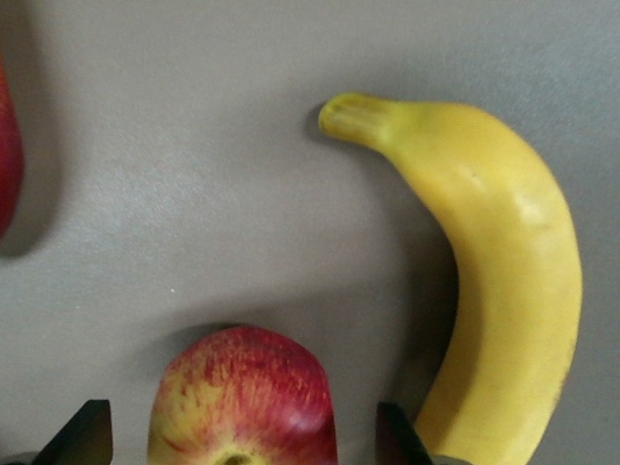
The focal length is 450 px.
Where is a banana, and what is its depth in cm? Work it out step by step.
Pixel: (496, 201)
Endpoints: (423, 103), (533, 450)
Apparent span = sqrt((533 - 423)^2 + (450 - 103)^2) = 364 px
Real span ≈ 13.0 cm
Distance from the camera = focal length * real span / apparent span = 450 * 13.0 / 364 = 16.1 cm
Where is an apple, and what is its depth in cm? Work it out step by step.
Pixel: (243, 451)
Endpoints: (150, 428), (334, 428)
Apparent span = 334 - 150 = 184 px
Real span ≈ 5.9 cm
Distance from the camera = focal length * real span / apparent span = 450 * 5.9 / 184 = 14.4 cm
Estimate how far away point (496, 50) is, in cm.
17.0
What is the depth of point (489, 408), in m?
0.157
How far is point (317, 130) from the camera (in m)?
0.179
